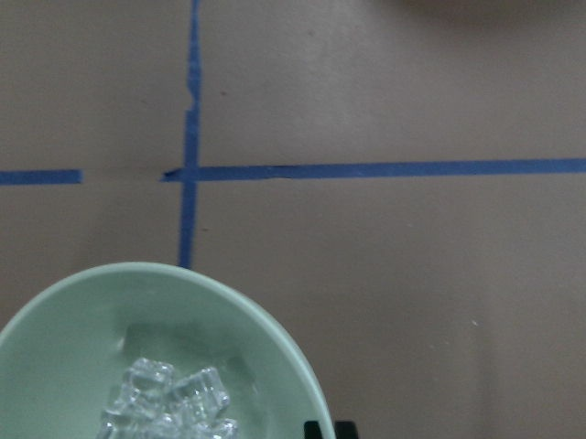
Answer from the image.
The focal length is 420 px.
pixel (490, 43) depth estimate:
29.7 centimeters
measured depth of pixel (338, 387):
25.9 centimeters
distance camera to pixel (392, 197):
27.9 centimeters
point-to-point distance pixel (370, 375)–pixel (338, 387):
2.1 centimeters
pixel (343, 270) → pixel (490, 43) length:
19.1 centimeters
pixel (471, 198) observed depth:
27.9 centimeters
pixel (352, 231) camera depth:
27.5 centimeters
